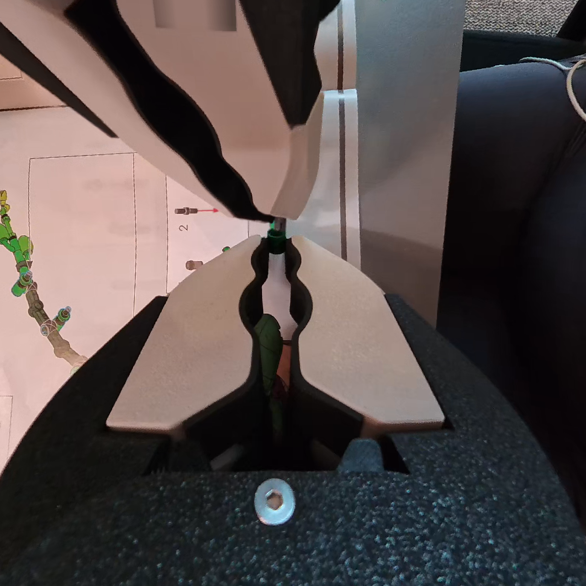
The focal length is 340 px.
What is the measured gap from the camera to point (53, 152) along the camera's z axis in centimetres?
15.2

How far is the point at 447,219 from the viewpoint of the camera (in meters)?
0.264

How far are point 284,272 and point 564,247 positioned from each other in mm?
166

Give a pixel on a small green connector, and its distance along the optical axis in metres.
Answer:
(276, 244), 0.130 metres

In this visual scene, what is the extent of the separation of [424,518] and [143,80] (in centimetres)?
10.2

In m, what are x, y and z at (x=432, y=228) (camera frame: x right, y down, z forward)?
(0.057, -0.028, 0.143)

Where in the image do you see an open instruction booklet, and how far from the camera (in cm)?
(77, 208), 15.1 cm

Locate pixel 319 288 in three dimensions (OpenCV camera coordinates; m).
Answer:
(0.007, -0.002, 0.099)

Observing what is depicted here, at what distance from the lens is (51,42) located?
69 mm

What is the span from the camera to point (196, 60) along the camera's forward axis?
63 millimetres

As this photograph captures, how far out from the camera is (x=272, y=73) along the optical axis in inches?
2.39

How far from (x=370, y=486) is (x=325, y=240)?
4.08 inches

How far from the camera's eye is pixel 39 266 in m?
0.152

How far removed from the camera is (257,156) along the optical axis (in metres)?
0.085

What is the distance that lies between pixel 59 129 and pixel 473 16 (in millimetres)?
1050

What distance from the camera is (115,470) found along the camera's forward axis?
0.059 m
